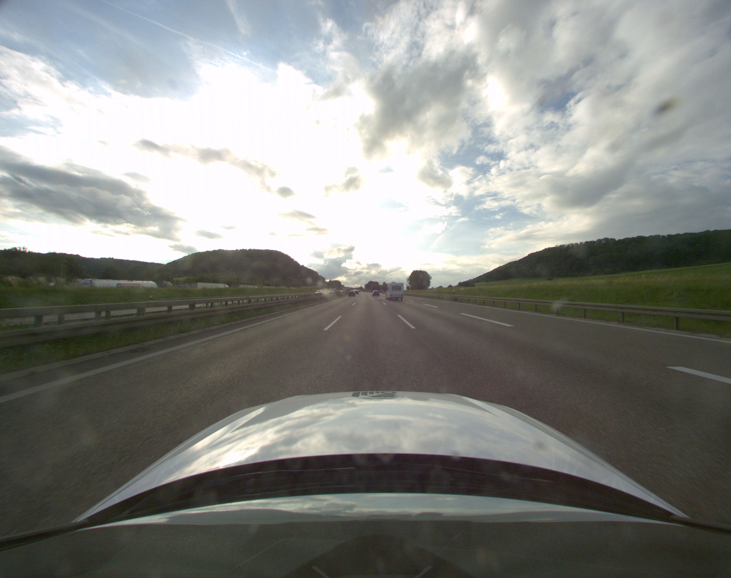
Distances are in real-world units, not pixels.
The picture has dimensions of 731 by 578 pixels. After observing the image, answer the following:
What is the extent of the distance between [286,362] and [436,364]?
308 centimetres

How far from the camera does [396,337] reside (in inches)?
340

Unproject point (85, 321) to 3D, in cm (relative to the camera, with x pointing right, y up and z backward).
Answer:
(-760, -90, -728)

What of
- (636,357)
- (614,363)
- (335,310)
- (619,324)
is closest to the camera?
(614,363)

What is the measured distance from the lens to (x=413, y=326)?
11202mm

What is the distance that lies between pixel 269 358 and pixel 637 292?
22.4 m

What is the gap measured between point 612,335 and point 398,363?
24.1ft

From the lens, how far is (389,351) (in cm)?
667

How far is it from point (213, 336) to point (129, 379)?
480 cm

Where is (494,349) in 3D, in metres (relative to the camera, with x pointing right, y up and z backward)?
(3.04, -1.51, -6.72)

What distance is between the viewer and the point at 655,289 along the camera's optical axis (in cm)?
1671

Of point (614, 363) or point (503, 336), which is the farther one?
point (503, 336)

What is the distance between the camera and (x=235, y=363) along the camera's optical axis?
587cm

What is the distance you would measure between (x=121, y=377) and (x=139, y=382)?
25.9 inches

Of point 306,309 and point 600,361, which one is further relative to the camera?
point 306,309

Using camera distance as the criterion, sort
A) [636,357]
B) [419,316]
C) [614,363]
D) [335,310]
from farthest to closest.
[335,310] → [419,316] → [636,357] → [614,363]

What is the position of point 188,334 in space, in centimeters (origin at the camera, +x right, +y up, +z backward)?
(-655, -166, -983)

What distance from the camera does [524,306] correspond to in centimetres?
2202

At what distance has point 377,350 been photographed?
22.4 feet

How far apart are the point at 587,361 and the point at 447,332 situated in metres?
4.16

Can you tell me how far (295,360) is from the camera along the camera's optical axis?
5.96 meters

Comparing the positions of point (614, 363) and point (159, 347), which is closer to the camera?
point (614, 363)

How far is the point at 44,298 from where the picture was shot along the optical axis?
2369 centimetres
